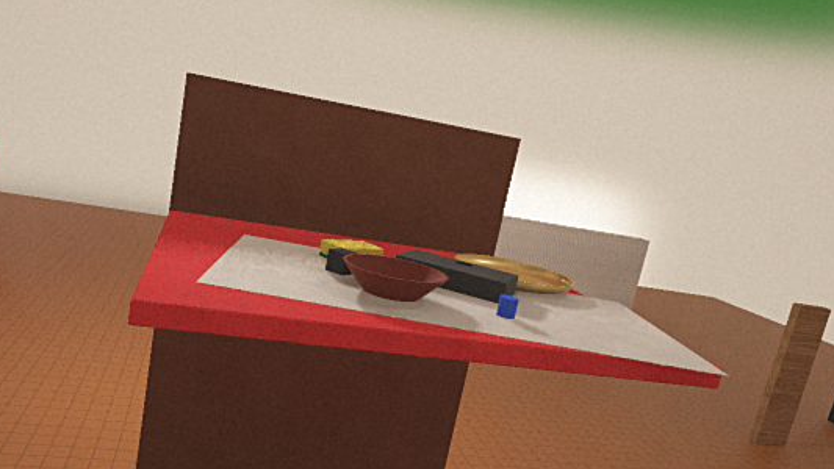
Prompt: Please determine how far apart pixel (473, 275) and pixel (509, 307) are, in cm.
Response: 11.1 centimetres

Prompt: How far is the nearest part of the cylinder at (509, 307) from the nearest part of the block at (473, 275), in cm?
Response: 5.7 centimetres

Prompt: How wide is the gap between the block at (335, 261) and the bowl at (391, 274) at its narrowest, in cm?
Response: 1.5 centimetres

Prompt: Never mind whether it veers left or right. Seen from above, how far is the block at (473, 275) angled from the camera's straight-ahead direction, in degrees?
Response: 72 deg

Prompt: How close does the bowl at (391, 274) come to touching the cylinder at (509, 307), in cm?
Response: 7.7 centimetres

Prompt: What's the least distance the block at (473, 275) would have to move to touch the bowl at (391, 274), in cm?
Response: 4.5 centimetres

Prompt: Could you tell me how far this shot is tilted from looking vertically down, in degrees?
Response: 82 deg

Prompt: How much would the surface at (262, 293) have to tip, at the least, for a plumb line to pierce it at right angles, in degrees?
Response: 1 deg

